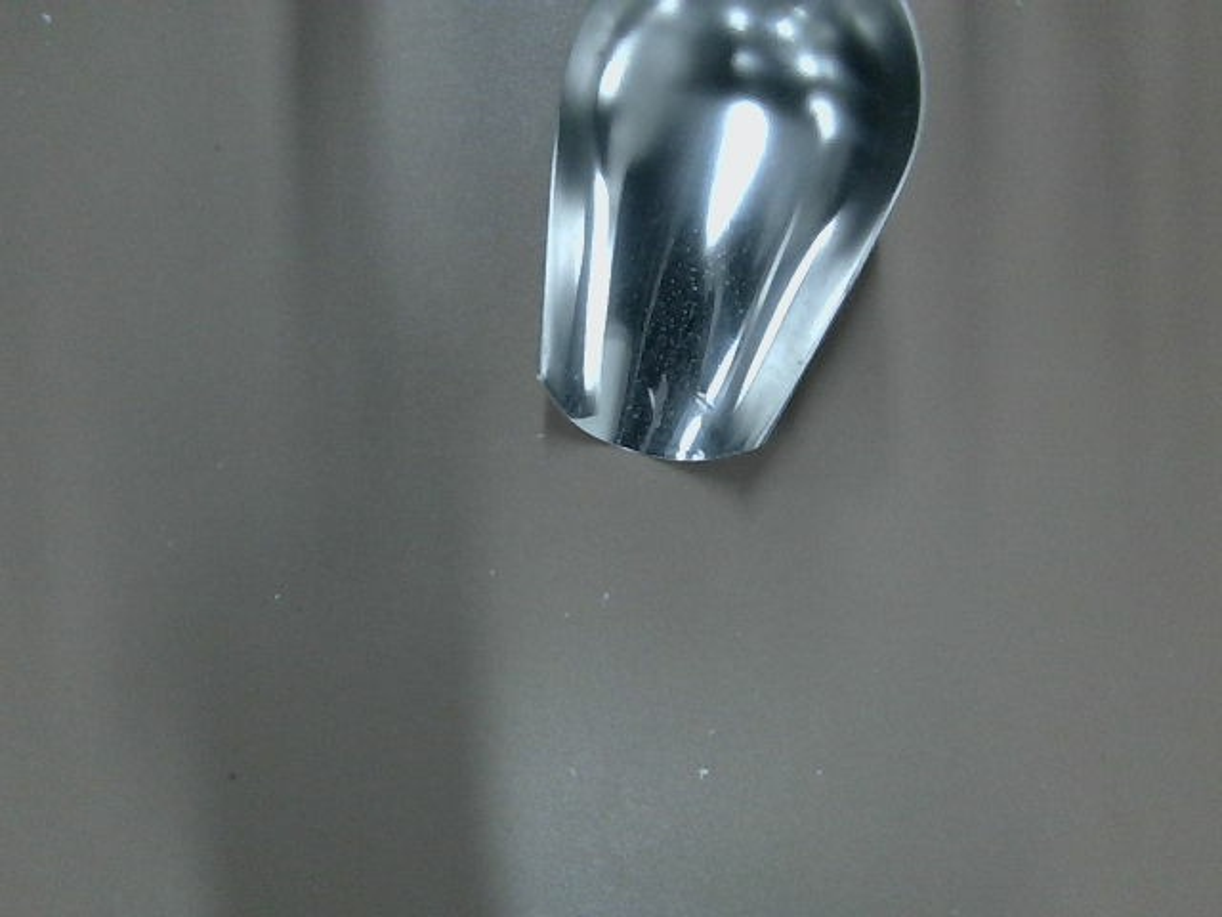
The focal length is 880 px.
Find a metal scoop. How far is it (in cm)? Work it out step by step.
Position in the image: (736, 142)
Opposite edges: (550, 212), (875, 237)
Apparent size = √((875 − 550)² + (237 − 212)²) = 326 px
Physical size ≈ 9.4 cm
Distance = focal length × physical size ÷ apparent size = 880 × 9.4 ÷ 326 = 25.4 cm
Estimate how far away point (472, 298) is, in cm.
27.6
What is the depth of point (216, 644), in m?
0.276
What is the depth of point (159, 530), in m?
0.275
